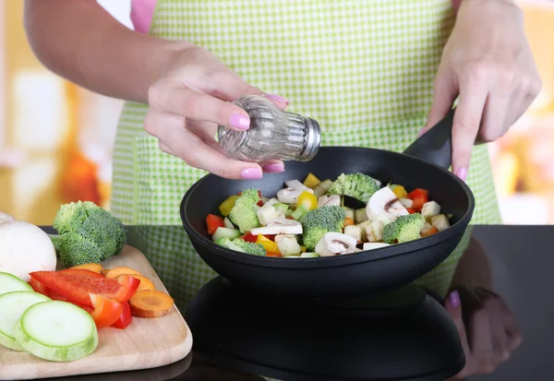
Not the length, the width: how wide is the glass spice shaker at [270, 134] (centimeters)? Answer in JSON.

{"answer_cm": 4.7}

Determine the physical width of the broccoli floret at [86, 233]. In centimeters, please. Answer in JSON.

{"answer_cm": 6.4}

Can you estimate how far the red bell pepper slice at [88, 286] is from the broccoli floret at [86, 233] (centimeters)? Answer in JSON.

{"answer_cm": 13.0}

